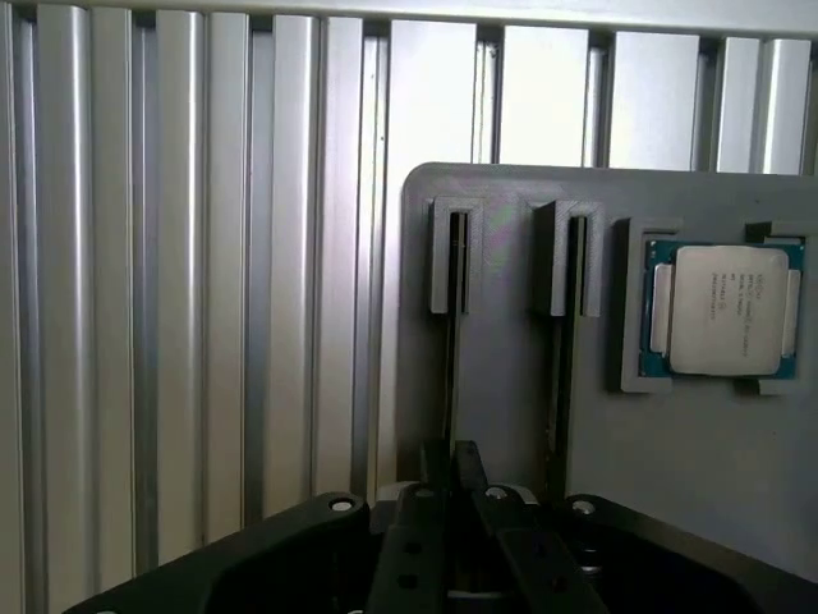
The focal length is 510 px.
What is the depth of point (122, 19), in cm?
17.3
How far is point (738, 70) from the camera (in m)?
0.178
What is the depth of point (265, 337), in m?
0.182
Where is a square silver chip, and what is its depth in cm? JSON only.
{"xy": [729, 287], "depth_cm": 16.2}
